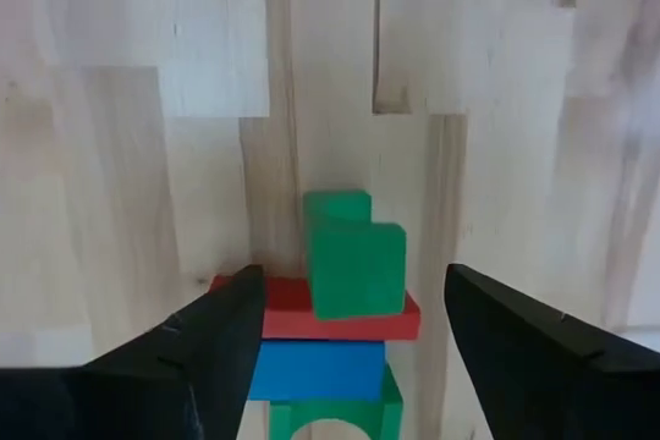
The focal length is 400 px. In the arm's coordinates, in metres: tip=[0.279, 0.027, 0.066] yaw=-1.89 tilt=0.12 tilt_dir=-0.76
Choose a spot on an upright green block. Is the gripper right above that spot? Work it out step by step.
Upright green block: pixel (357, 260)
Going straight down, the gripper lands at: (357, 262)
Offset right in the picture ≈ 0.001 m
Offset up in the picture ≈ 0.000 m
Picture right, in the arm's axes = (cos(yaw), sin(yaw)) = (cos(-1.89), sin(-1.89)) = (-0.314, -0.949)
Picture up, in the arm's axes = (-sin(yaw), cos(yaw)) = (0.949, -0.314)
Move = offset right * picture right + offset up * picture up = 0.001 * (-0.314, -0.949) + 0.000 * (0.949, -0.314) = (0.000, -0.001) m
Target = tip + move = (0.279, 0.027) + (0.000, -0.001) = (0.279, 0.026) m
Length of the move = sqrt(0.000^2 + (-0.001)^2) = 0.001 m
Lined up (within 0.02 m)? 0.001 < 0.02, so yes
